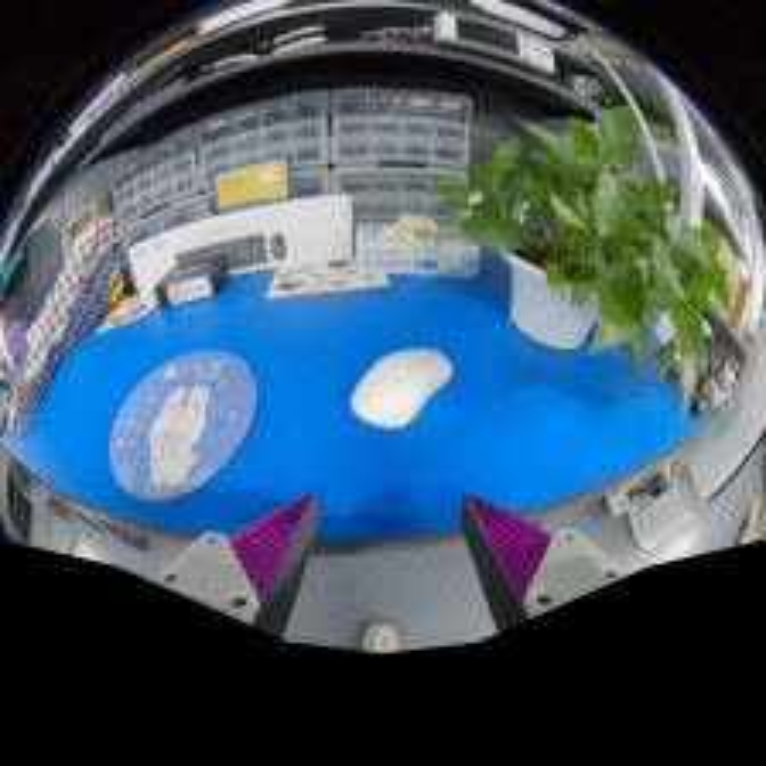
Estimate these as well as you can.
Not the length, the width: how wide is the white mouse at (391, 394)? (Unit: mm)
The white mouse at (391, 394): about 55 millimeters.
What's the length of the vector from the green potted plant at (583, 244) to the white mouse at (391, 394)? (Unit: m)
About 0.258 meters apart.
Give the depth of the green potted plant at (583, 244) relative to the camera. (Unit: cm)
Around 23.7 centimeters.
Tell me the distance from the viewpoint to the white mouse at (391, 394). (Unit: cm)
That's 26.8 centimeters.
